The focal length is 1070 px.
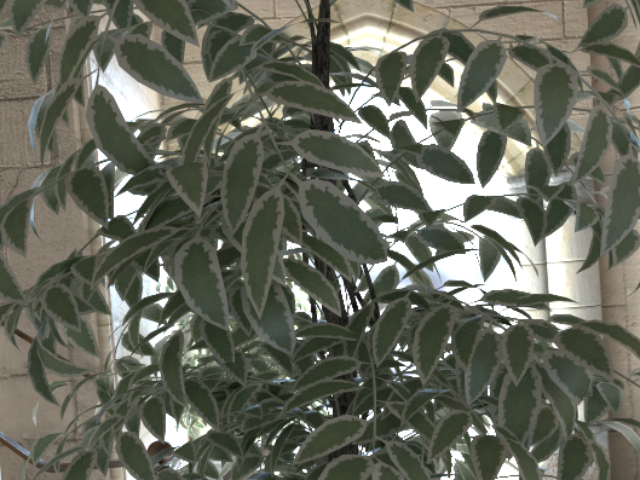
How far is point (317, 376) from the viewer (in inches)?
32.5

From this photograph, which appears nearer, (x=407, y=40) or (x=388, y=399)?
(x=388, y=399)

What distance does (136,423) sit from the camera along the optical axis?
1119 millimetres

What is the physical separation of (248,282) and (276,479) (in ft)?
1.23

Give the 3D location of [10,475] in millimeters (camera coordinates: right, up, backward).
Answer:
(-929, -707, -3198)

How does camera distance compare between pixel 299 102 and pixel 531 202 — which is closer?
pixel 299 102

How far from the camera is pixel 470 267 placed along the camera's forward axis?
7204 millimetres

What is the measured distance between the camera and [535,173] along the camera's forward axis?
1.17m

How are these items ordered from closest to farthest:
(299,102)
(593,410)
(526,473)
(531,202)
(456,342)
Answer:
(526,473) → (299,102) → (456,342) → (531,202) → (593,410)

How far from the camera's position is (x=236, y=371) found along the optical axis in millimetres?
852

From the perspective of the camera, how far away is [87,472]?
0.80 meters

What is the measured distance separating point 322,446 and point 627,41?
5.13m

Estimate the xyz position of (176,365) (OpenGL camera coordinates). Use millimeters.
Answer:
(-115, -101, -856)

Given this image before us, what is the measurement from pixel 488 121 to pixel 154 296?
0.37m

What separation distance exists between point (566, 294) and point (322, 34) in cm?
454

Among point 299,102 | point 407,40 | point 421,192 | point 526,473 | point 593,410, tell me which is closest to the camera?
point 526,473

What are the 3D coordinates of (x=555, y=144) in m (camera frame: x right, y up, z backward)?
(0.22, 0.09, -1.03)

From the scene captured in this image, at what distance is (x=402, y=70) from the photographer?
88 cm

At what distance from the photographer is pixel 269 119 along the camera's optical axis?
1.05 meters

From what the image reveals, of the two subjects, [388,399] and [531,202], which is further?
[531,202]

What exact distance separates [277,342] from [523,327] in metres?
0.19

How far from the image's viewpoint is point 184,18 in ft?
2.40

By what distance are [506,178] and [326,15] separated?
4618 millimetres
